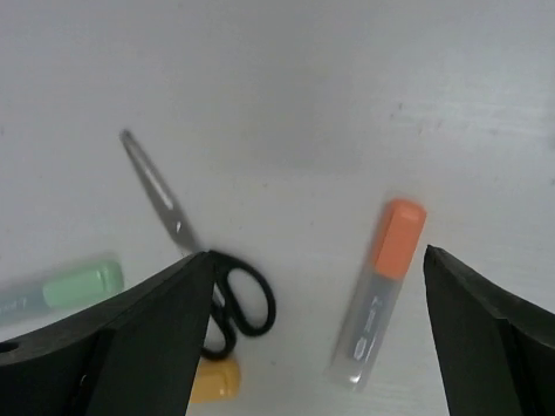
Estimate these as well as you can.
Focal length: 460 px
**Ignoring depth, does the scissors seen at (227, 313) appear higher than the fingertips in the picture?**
no

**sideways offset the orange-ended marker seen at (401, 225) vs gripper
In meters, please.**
0.044 m right

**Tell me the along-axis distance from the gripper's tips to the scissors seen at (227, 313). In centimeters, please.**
5.1 cm

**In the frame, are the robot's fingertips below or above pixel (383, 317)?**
above

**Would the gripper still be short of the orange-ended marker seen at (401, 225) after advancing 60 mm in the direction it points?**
yes

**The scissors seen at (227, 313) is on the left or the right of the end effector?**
left

